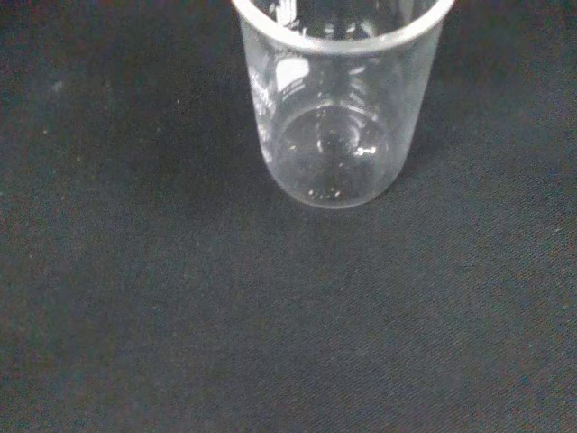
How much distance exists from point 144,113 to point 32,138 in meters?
0.04

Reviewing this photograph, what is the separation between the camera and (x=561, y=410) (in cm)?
15.6

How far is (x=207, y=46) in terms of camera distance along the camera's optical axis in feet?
0.73

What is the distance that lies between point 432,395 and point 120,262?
0.11 m

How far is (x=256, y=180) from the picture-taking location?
0.19m

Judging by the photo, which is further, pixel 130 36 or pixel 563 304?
pixel 130 36

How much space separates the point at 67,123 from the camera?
0.21 m

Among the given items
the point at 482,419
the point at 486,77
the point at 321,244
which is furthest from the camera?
the point at 486,77

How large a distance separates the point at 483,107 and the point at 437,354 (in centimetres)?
9.5

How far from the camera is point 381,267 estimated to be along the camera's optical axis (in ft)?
0.58

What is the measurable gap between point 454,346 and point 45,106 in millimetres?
171

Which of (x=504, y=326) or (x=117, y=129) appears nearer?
(x=504, y=326)

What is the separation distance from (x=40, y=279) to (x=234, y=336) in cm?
6.7

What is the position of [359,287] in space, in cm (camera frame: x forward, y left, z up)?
(17.5, -2.2, -2.2)

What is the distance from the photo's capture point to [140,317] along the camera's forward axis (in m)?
0.17

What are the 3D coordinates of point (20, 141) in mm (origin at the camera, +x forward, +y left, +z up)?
(206, 100, 28)

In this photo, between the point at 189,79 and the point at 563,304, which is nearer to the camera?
the point at 563,304

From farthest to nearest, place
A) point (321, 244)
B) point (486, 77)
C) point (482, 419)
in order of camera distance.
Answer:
point (486, 77)
point (321, 244)
point (482, 419)

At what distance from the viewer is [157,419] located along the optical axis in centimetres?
15.9

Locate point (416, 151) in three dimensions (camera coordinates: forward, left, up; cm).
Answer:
(19.7, -4.5, 2.4)

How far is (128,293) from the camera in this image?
0.18 m

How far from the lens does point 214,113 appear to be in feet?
0.68

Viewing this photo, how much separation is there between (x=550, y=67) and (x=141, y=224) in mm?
163
